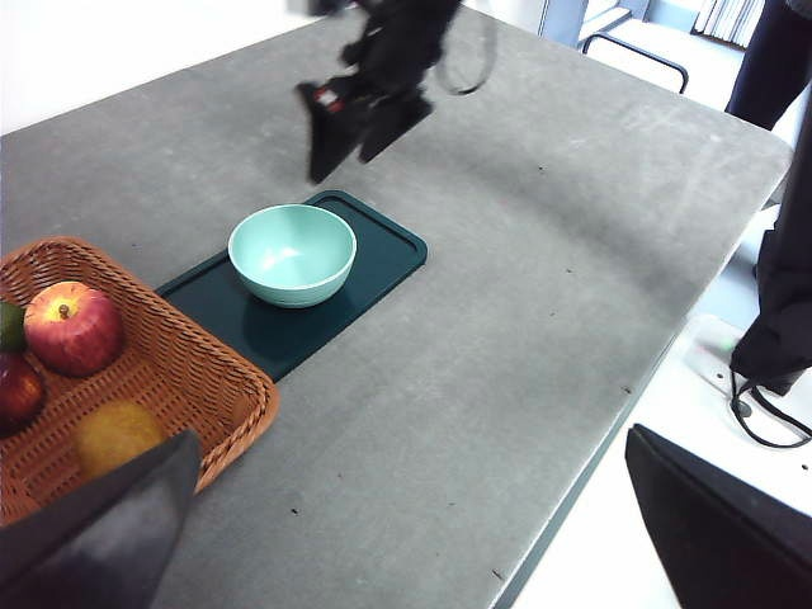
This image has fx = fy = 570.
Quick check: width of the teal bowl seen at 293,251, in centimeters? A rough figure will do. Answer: 12
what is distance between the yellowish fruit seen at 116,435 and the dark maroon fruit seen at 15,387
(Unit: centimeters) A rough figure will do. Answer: 10
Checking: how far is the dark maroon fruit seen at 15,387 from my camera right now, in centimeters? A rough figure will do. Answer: 43
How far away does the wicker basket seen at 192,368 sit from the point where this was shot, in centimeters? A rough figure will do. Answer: 48
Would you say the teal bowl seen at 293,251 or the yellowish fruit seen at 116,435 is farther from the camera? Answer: teal bowl
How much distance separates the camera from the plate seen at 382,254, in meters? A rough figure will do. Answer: 0.65
